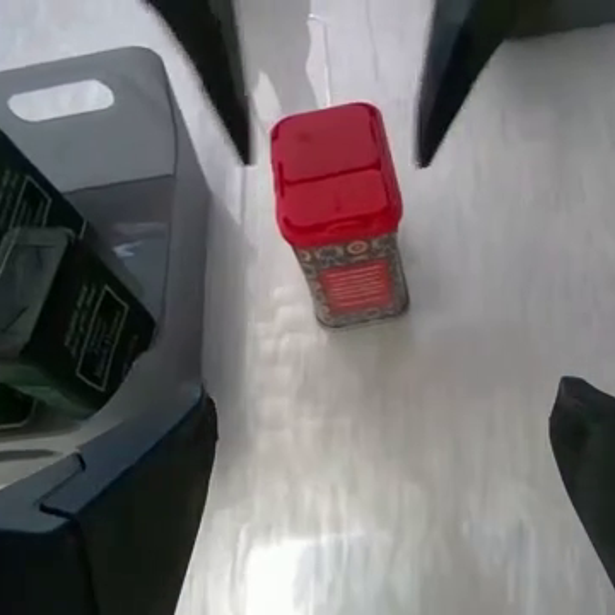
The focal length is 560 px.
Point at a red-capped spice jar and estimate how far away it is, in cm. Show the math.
Pixel: (335, 181)
Edge pixels: (280, 228), (401, 204)
Size in pixels = √((401 - 280)² + (228 - 204)²) = 123 px
True size ≈ 4.5 cm
Distance from the camera = focal length × true size / size in pixels = 560 × 4.5 / 123 = 20.5 cm
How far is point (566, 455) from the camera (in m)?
0.099
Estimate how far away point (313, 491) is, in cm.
24.8
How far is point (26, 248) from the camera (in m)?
0.219
